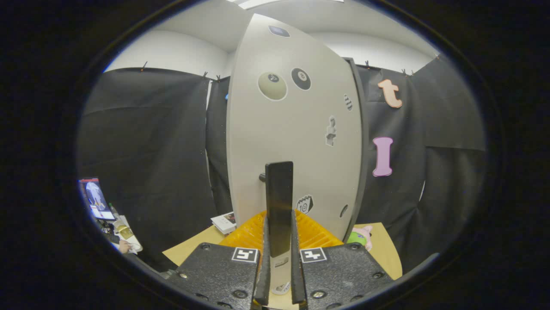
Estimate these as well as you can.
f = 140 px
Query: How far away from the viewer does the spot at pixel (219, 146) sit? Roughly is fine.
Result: 79 centimeters
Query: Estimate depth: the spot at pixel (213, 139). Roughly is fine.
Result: 80 centimeters
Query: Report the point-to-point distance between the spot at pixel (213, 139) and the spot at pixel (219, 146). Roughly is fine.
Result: 7 centimeters
